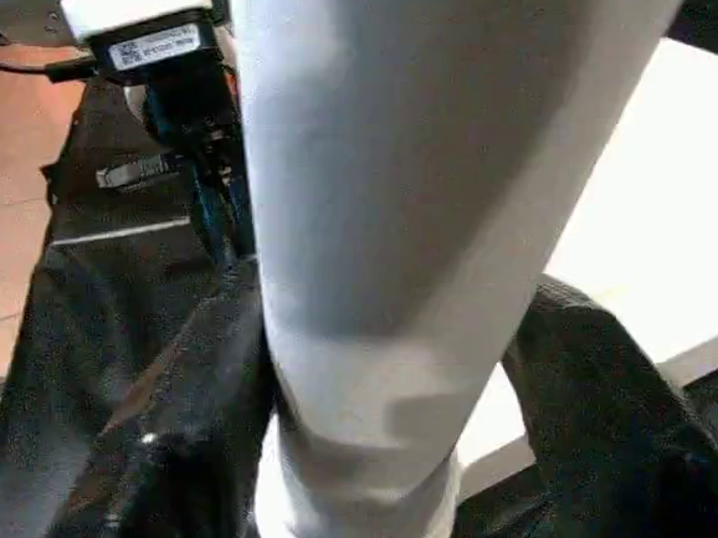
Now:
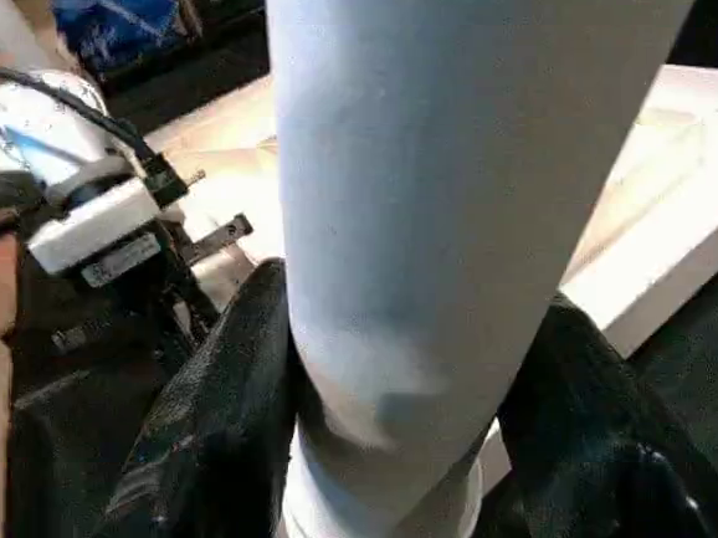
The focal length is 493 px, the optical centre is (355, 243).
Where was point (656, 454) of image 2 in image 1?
on the gripper
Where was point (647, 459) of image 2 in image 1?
on the gripper
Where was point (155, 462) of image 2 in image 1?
on the gripper
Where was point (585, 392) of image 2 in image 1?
on the gripper
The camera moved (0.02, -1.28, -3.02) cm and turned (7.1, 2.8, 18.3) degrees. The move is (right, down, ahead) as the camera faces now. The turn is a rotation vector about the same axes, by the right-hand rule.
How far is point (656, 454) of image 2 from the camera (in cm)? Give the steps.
In image 1: it moves with the camera, so can't triangulate
Depth ≈ 5.7 cm
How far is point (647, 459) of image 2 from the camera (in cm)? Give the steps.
In image 1: it moves with the camera, so can't triangulate
Depth ≈ 5.7 cm
